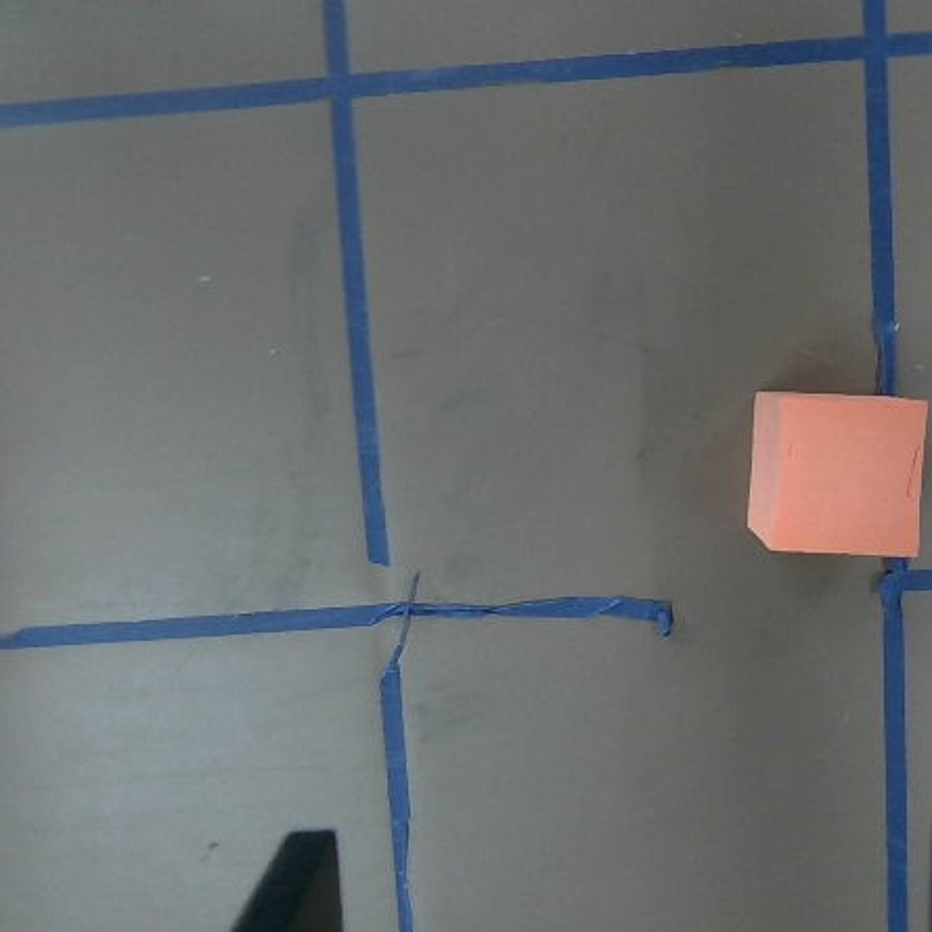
Input: How far is the orange block from where the fingertips are?
[a] 17cm
[b] 25cm
Output: [b]
